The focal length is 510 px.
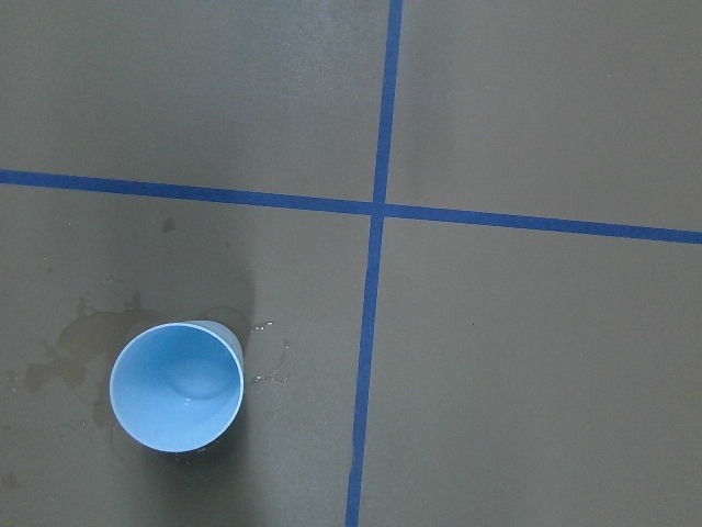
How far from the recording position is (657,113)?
0.412 metres

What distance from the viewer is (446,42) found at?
393 mm

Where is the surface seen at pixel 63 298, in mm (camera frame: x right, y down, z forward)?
(-213, 27, 373)

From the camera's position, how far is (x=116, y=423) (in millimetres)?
381

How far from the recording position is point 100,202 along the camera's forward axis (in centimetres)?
37.2

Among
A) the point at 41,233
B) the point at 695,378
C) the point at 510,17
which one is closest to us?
the point at 41,233

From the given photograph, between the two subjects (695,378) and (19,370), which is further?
(695,378)

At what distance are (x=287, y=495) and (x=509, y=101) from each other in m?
0.355

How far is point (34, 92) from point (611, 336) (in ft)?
1.581

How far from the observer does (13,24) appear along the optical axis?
0.361 metres

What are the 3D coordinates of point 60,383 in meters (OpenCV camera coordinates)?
(-0.216, 0.091, 0.376)

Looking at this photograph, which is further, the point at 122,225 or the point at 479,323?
the point at 479,323

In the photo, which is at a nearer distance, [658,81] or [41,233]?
[41,233]

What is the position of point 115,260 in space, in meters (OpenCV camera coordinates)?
(-0.175, -0.001, 0.375)

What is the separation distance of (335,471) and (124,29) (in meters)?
0.369

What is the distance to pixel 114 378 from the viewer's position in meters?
0.300

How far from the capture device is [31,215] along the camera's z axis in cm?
36.8

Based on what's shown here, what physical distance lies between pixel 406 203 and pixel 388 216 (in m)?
0.017

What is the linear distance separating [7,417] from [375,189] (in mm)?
323

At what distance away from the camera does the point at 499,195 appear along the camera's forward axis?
0.401 metres

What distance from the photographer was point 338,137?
15.25 inches

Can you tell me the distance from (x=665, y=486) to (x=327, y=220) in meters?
0.361

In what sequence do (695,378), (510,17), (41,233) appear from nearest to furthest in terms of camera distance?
(41,233) < (510,17) < (695,378)
